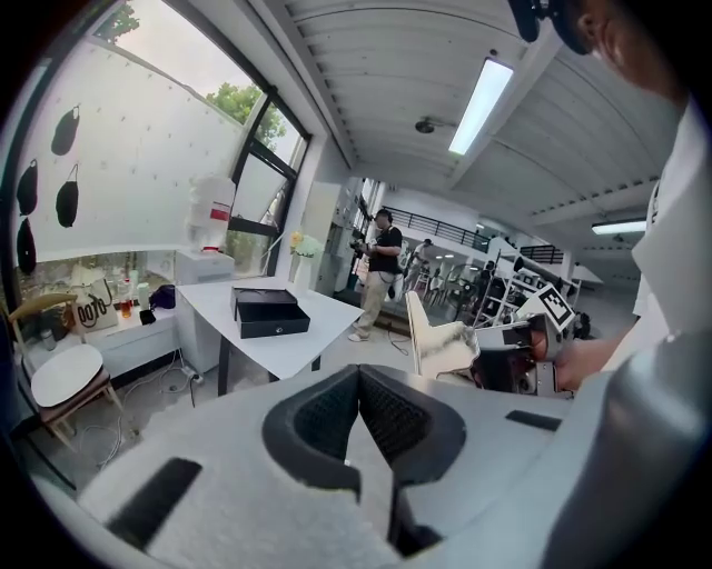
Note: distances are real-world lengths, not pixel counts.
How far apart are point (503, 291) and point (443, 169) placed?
2647mm

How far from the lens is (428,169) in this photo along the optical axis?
102.77 inches

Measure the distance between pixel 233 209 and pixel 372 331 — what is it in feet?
7.906

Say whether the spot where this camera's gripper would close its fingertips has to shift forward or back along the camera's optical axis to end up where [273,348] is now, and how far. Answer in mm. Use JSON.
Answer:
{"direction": "forward", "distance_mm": 335}

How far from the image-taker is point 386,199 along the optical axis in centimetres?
464.7

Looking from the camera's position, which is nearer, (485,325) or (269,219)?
(269,219)

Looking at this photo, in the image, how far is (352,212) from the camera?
2.761 m

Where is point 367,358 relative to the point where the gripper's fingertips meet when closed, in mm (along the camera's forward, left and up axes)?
(1666, -129, -794)

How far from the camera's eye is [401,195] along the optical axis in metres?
4.519

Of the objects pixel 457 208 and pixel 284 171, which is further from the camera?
pixel 457 208

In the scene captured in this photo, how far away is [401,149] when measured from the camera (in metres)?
2.300

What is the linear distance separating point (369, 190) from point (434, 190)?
8.619 feet

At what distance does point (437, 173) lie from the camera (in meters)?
2.664

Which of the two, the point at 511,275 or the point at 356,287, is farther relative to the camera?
the point at 356,287

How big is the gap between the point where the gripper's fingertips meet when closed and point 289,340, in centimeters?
47.8

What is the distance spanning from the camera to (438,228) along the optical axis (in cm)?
419.5

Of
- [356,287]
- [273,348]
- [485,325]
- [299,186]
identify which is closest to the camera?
[273,348]

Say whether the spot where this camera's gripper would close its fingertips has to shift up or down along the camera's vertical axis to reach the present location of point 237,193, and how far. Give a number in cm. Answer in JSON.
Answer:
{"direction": "up", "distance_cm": 99.6}

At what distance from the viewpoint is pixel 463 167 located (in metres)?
1.896

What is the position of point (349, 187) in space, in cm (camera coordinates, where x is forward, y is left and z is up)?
(340.2, 12.1, 210.2)

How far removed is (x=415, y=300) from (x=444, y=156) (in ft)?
9.919

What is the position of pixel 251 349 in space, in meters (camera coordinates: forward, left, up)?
(0.409, 0.289, -0.188)

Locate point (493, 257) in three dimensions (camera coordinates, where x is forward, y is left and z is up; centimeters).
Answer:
(389.0, -384.5, 70.9)

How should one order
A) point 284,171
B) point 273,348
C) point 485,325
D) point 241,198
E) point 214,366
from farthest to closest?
1. point 485,325
2. point 284,171
3. point 241,198
4. point 214,366
5. point 273,348

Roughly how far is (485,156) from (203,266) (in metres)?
3.318

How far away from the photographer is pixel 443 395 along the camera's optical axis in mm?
62

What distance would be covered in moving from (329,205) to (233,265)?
57.30 inches
